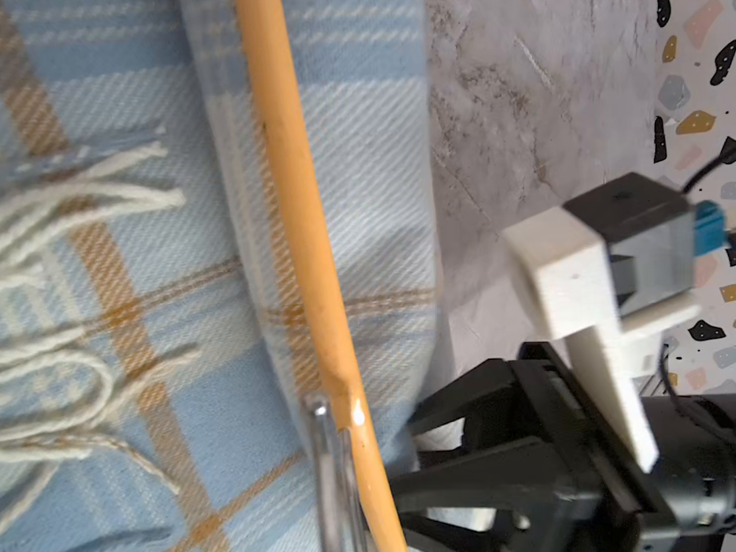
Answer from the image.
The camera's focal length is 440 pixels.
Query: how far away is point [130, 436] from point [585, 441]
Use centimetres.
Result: 16.7 cm.
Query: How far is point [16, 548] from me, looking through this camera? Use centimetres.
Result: 13.1 cm.
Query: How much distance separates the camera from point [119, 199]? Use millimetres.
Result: 146 mm.
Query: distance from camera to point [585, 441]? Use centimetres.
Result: 16.1 cm.
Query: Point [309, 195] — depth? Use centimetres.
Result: 11.2 cm.
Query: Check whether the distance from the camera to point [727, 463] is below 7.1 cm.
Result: No.
